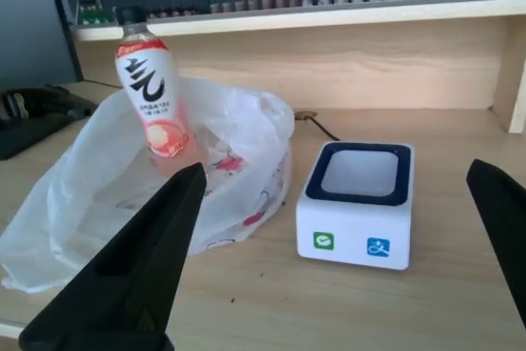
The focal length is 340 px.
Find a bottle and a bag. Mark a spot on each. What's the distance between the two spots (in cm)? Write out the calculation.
Bottle: pixel (144, 61), depth ≈ 38.4 cm
Bag: pixel (91, 192), depth ≈ 39.1 cm
Difference in the image plane ≈ 16.2 cm
Depth difference = 39.1 - 38.4 = 0.7 cm
Total distance = sqrt(difference in the image plane^2 + depth difference^2) = sqrt(16.2^2 + 0.7^2) = 16.2 cm
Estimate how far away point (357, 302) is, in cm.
27.5
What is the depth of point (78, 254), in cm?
31.8
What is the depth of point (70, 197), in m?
0.358
